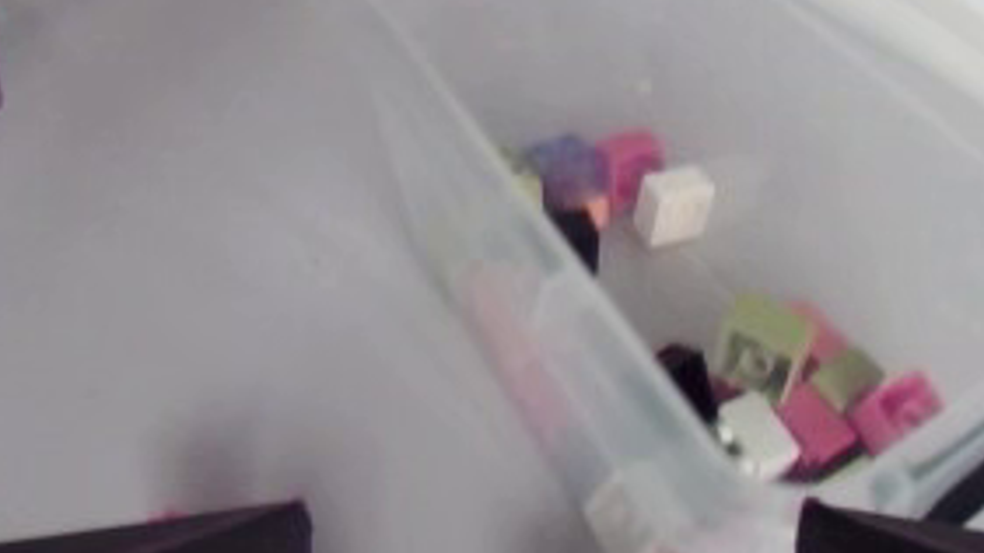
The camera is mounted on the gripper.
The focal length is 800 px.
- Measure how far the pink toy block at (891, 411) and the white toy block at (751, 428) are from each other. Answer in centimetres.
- ~5.8 cm
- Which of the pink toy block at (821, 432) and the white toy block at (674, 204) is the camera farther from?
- the white toy block
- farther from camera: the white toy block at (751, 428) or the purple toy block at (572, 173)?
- the purple toy block
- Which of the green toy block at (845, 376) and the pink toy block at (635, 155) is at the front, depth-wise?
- the green toy block
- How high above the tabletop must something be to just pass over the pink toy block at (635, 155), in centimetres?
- ~3.5 cm
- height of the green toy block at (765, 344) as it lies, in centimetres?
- ~6.3 cm
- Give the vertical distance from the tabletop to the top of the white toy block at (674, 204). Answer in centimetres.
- ~3.6 cm
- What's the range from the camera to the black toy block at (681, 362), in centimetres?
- ~32.1 cm
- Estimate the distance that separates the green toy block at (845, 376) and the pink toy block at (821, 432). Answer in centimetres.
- ~3.0 cm
